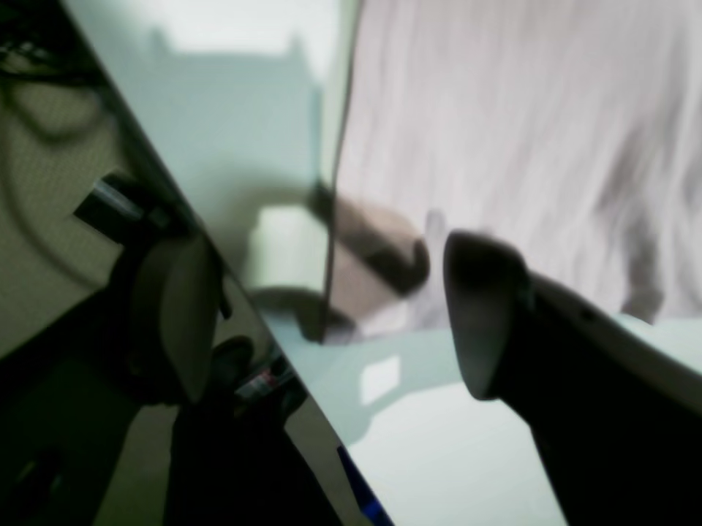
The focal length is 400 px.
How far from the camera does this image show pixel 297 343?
0.14 metres

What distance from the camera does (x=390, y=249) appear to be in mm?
131

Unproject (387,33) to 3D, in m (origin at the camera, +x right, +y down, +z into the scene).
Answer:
(0.009, -0.058, 0.102)

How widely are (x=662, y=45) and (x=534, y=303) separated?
11.8cm

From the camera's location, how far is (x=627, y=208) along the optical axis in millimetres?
163

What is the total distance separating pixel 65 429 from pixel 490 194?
0.13 meters

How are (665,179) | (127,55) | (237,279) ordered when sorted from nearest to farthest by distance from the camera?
(127,55) → (237,279) → (665,179)

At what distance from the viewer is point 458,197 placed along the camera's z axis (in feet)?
0.43

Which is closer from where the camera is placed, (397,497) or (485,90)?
(485,90)

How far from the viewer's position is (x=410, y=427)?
0.574ft

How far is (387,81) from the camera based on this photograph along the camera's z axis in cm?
10.8

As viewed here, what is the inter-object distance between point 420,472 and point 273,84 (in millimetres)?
181

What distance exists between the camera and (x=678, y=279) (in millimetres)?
197

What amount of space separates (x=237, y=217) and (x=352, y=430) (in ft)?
0.33

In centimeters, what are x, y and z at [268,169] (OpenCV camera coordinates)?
(-2.2, -2.5, 10.7)

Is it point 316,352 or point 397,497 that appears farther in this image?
point 397,497

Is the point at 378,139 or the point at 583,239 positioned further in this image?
the point at 583,239

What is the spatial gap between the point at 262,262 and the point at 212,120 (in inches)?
1.64

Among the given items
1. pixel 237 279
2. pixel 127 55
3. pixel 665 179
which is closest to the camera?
pixel 127 55

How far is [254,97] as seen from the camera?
98 mm

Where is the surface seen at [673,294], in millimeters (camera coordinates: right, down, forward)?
(155, 15, 200)

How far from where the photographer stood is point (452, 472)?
20.4cm

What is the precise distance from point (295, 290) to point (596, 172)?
11.5 centimetres
